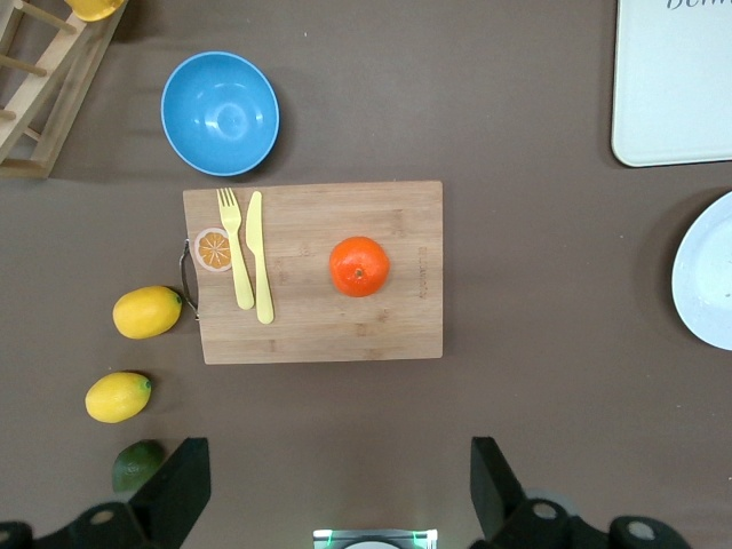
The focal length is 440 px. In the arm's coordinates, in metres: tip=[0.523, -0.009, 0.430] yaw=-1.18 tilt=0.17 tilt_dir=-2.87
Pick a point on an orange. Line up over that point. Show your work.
Orange: at (359, 262)
Where the gripper would land: (366, 251)
Gap right in the image ≈ -0.008 m
Gap up in the image ≈ -0.012 m
Image right, in the arm's axes = (cos(yaw), sin(yaw)) = (cos(-1.18), sin(-1.18)) = (0.381, -0.925)
Image up, in the arm's axes = (-sin(yaw), cos(yaw)) = (0.925, 0.381)
Move = gap right · image right + gap up · image up = -0.008 · (0.381, -0.925) + (-0.012) · (0.925, 0.381) = (-0.014, 0.003) m
Goal = tip + move = (0.523, -0.009) + (-0.014, 0.003) = (0.509, -0.006) m
Length of the move = √((-0.014)² + 0.003²) = 0.014 m
Lined up before the move (within 0.02 m)? 0.014 < 0.02, so yes
